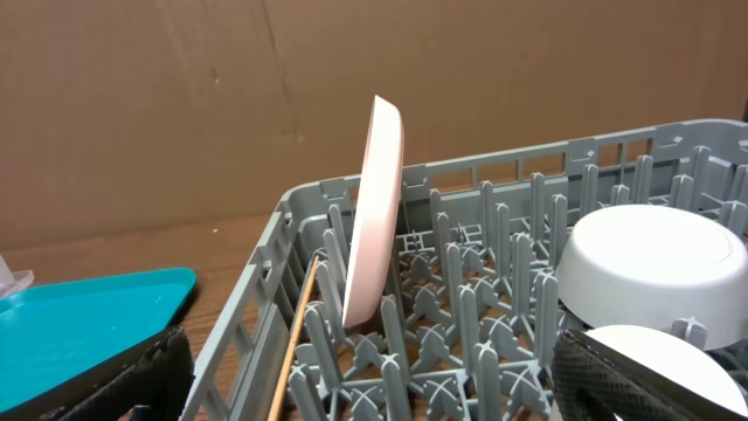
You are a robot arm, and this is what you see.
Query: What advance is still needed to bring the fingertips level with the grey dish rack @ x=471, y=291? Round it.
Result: 13cm along the approach axis.
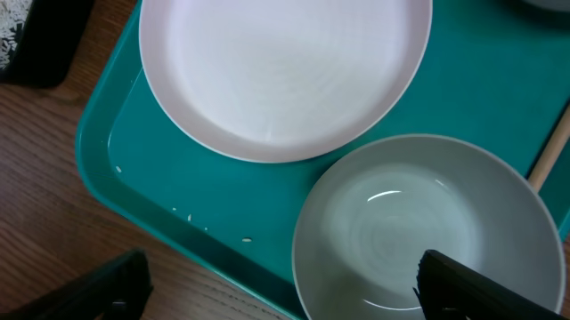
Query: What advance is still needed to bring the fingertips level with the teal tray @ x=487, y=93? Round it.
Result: 11cm along the approach axis.
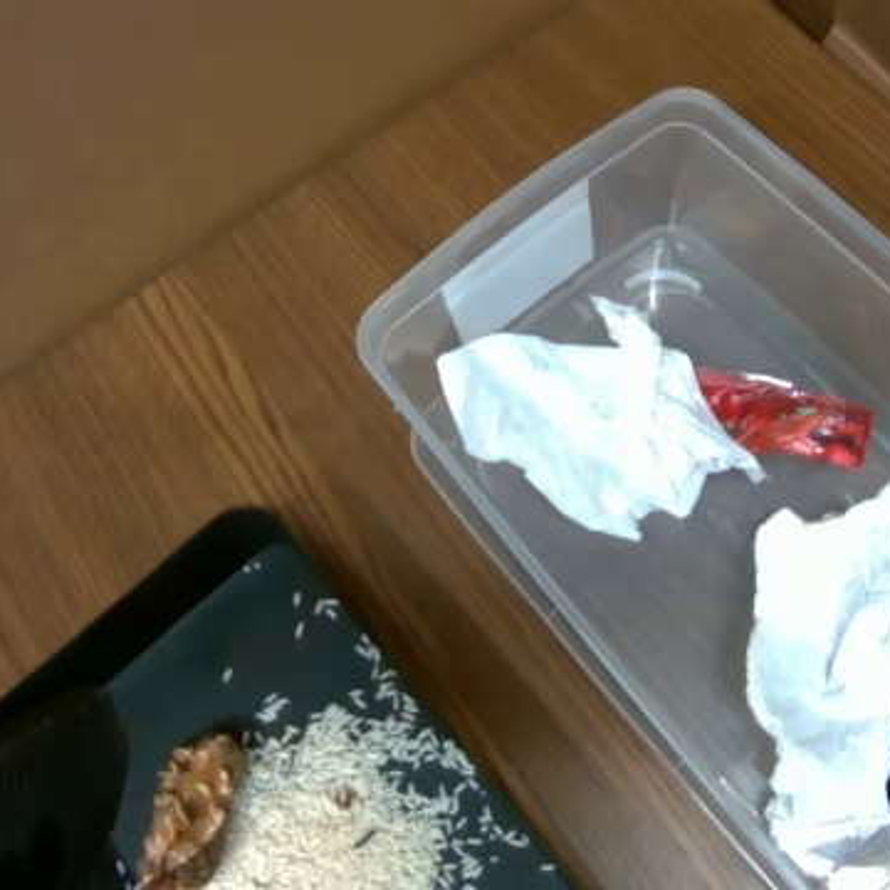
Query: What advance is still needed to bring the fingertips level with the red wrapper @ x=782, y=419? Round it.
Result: 26cm along the approach axis.
